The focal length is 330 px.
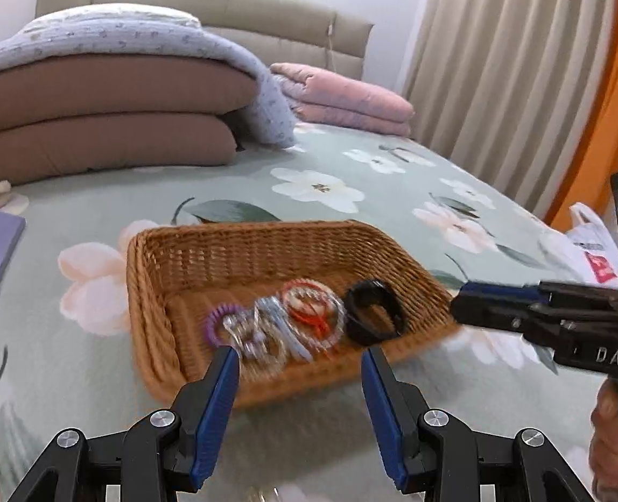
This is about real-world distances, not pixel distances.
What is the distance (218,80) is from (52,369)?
55.4 cm

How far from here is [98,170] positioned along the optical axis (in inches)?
19.92

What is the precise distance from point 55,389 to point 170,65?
53.8 cm

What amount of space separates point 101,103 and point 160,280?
0.38 metres

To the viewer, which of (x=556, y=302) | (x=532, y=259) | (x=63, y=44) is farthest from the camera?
(x=532, y=259)

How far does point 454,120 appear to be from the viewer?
1.81 m

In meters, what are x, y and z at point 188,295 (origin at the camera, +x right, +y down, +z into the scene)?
(-0.114, 0.041, 0.298)

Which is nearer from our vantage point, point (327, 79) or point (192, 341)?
point (192, 341)

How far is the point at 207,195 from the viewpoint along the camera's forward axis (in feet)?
1.67

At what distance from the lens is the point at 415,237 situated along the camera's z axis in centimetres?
56.0

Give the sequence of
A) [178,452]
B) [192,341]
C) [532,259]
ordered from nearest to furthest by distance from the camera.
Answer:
[178,452] < [192,341] < [532,259]

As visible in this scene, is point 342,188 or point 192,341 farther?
point 342,188

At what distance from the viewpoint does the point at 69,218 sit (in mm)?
367

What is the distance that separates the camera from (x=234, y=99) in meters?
0.60

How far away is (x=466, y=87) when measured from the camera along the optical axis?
1.68 meters

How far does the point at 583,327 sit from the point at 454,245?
48.4cm

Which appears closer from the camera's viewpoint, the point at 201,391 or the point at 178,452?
the point at 178,452

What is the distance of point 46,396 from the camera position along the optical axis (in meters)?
0.18

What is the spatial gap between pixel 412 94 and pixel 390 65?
27.3 cm

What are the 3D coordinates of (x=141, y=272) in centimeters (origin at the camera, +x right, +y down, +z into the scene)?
(-12.8, 1.5, 23.2)

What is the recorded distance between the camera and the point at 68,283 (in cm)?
27.7

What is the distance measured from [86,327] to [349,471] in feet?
0.82

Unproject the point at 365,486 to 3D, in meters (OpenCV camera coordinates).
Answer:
(0.042, 0.168, 0.193)
